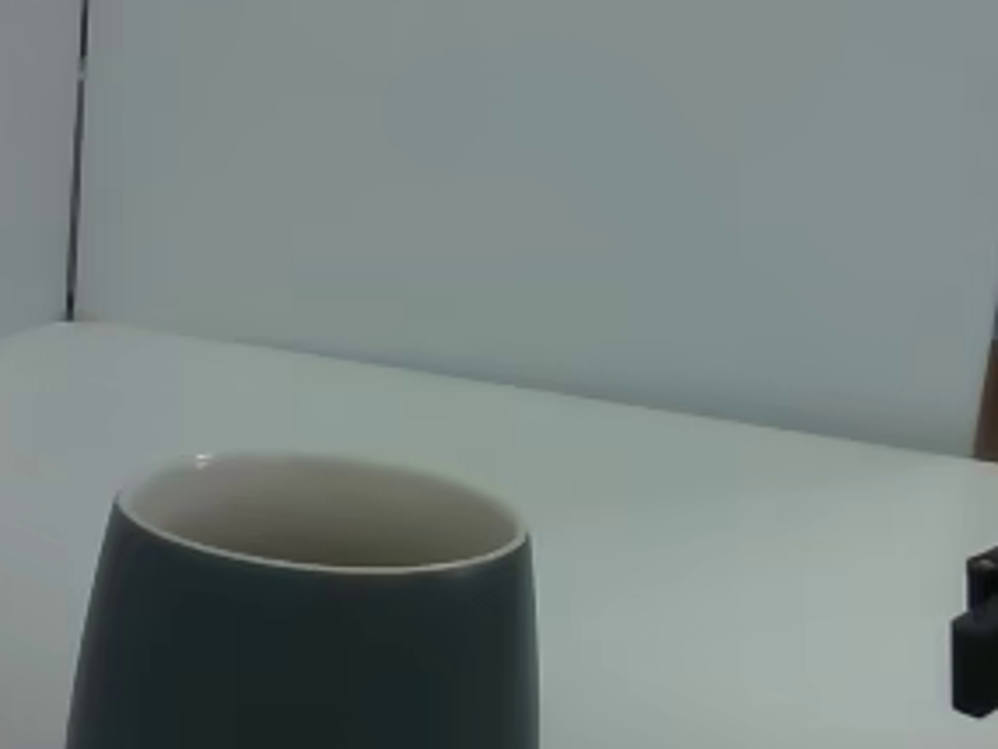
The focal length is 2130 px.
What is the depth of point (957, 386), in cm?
85.9
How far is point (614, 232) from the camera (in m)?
0.893
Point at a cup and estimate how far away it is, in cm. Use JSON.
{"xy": [302, 743], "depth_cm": 38.5}
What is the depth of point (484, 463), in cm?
79.9
